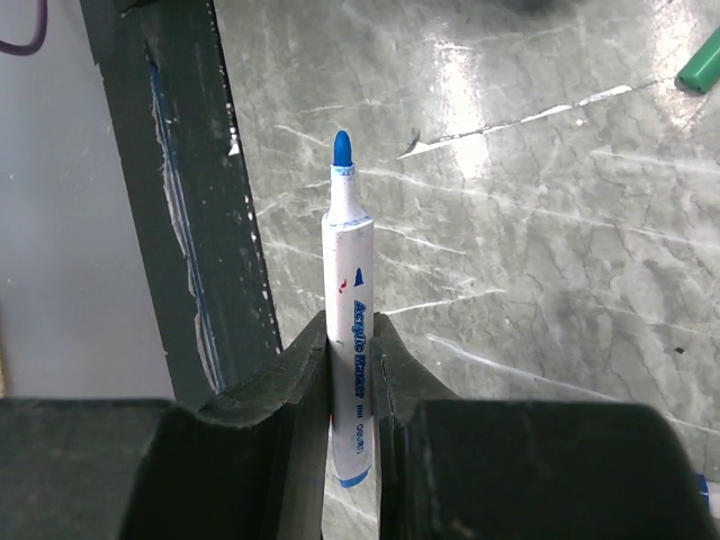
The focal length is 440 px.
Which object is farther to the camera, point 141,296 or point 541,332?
point 141,296

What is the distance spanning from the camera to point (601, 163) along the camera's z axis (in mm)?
187

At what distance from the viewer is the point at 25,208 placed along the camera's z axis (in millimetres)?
424

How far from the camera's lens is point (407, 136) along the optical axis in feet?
0.75

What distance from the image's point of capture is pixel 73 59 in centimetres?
35.1

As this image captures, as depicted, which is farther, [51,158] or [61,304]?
[61,304]

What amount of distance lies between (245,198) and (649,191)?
22.3 centimetres

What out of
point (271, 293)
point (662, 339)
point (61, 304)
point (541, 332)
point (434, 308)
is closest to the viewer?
point (662, 339)

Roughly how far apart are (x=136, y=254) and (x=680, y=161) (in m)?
0.35

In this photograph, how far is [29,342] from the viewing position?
0.46 meters

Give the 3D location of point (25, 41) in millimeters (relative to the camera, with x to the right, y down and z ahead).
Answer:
(-299, -197, 381)

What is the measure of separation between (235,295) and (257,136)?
4.19 inches

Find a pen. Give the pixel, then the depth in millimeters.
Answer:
(347, 259), 111 millimeters

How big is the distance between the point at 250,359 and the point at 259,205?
106 mm

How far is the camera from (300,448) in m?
0.08

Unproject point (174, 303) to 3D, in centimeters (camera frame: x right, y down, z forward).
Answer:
(-14.5, 2.7, 33.0)

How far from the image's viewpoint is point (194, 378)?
332 millimetres

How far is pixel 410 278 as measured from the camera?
9.40 inches
